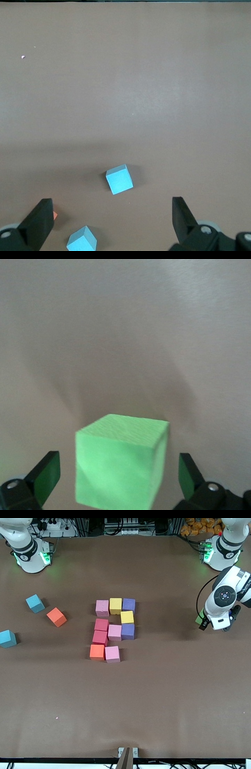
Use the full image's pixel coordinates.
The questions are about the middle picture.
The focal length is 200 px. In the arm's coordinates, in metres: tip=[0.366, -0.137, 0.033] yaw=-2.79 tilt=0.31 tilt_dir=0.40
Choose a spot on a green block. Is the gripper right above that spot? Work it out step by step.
Green block: at (120, 465)
Spot straight below the gripper: (119, 463)
Offset right in the picture ~ 0.007 m
Offset up in the picture ~ 0.006 m
Picture right, in the arm's axes = (cos(yaw), sin(yaw)) = (cos(-2.79), sin(-2.79)) = (-0.939, -0.344)
Picture up, in the arm's axes = (-sin(yaw), cos(yaw)) = (0.344, -0.939)
Move = offset right * picture right + offset up * picture up = 0.007 * (-0.939, -0.344) + 0.006 * (0.344, -0.939) = (-0.005, -0.008) m
Goal = tip + move = (0.366, -0.137) + (-0.005, -0.008) = (0.361, -0.145) m
Length of the move = sqrt((-0.005)**2 + (-0.008)**2) = 0.009 m
Lined up (within 0.02 m)? 0.009 < 0.02, so yes
